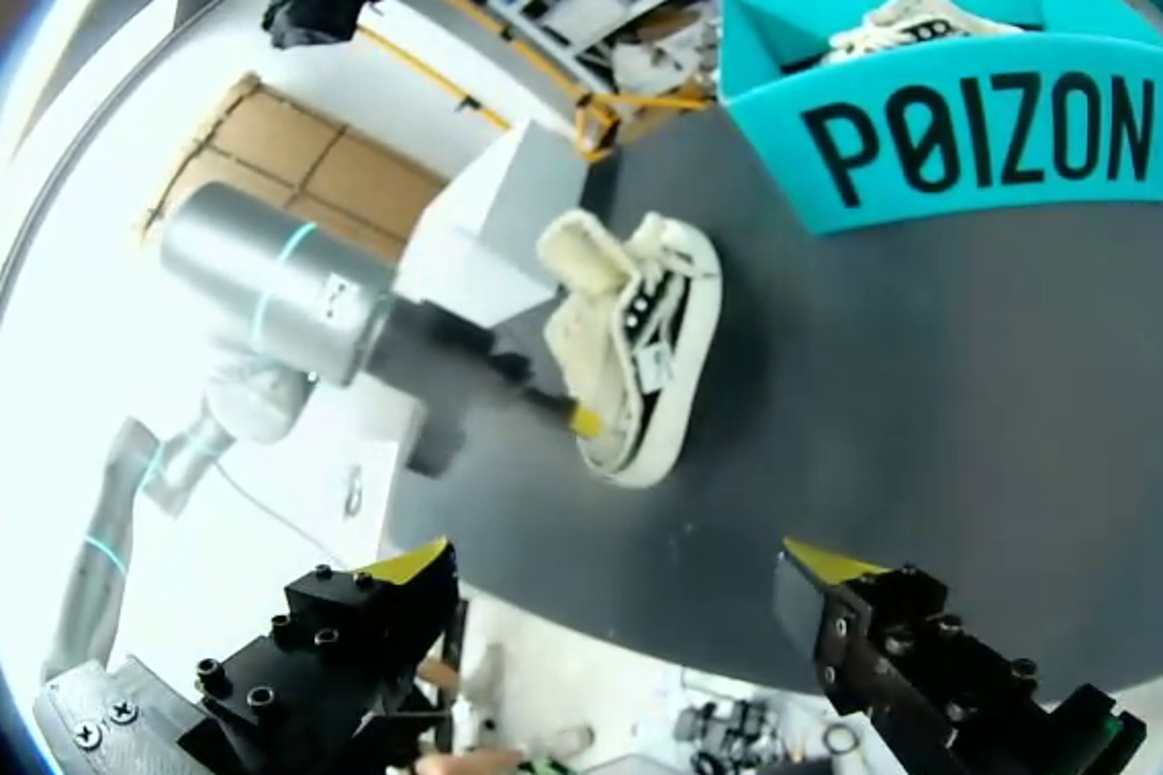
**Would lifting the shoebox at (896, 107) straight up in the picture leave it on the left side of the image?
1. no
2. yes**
1

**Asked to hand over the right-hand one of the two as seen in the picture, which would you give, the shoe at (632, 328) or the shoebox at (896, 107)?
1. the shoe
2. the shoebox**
2

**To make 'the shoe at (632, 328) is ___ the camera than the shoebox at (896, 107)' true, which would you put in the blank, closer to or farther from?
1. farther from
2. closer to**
1

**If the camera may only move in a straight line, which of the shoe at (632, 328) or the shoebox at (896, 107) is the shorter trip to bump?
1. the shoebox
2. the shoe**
1

